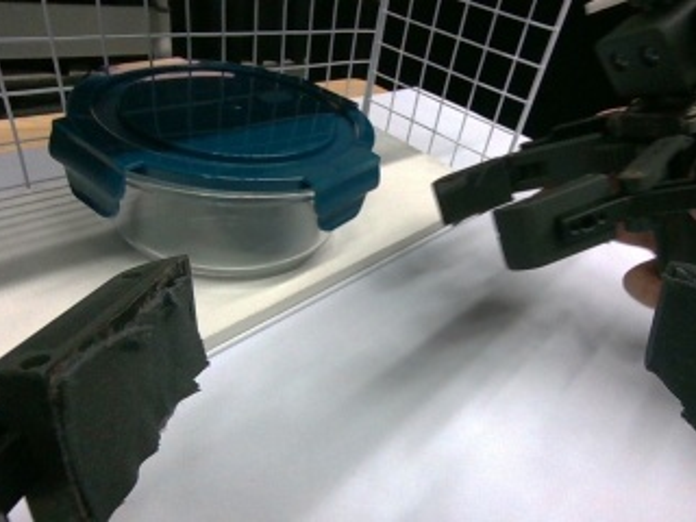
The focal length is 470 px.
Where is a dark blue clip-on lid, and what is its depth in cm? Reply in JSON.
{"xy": [229, 127], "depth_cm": 25.2}
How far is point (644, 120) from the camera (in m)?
0.197
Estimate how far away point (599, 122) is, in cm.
23.2
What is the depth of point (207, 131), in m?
0.246
